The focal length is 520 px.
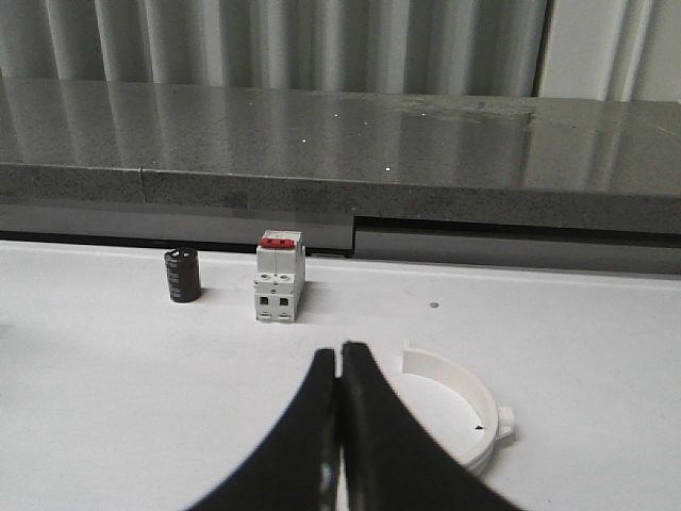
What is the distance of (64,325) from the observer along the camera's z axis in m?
0.472

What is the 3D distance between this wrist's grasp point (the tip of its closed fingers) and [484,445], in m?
0.247

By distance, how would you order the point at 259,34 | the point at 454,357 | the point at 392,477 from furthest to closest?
the point at 259,34, the point at 454,357, the point at 392,477

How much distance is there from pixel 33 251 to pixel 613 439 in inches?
23.54

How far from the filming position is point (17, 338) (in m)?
0.453

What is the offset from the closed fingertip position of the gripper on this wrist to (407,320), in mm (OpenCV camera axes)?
(62, 40, 370)

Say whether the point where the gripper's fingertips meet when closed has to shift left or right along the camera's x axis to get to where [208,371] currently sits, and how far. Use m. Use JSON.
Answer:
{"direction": "left", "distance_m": 0.105}

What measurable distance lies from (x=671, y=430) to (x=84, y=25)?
1234 millimetres

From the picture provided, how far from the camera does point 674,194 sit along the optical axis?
53.0 centimetres

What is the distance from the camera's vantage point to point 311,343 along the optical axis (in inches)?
17.81

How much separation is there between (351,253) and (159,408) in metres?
0.289

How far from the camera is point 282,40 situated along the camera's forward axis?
1.073m

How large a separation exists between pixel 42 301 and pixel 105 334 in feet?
0.318

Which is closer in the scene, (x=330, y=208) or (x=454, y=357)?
(x=454, y=357)

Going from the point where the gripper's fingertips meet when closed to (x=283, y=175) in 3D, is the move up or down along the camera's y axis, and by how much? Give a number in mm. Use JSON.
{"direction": "up", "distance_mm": 105}

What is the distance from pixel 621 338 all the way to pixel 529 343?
0.085 metres

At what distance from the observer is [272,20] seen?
3.456 feet

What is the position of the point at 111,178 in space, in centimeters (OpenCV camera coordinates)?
(-24.2, -6.9, 56.6)

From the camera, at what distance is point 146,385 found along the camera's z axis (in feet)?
1.313

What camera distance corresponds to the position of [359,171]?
0.581m

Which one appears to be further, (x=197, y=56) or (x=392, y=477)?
(x=197, y=56)

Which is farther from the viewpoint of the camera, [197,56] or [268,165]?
[197,56]

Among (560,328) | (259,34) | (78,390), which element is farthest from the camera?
(259,34)

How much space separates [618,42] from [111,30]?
3.338ft

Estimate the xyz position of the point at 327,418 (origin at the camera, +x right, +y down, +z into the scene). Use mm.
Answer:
(-2, 28, 84)

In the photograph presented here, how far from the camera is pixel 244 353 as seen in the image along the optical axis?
437 millimetres

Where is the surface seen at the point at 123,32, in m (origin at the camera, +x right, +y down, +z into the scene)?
(-0.449, -0.443, 1.113)
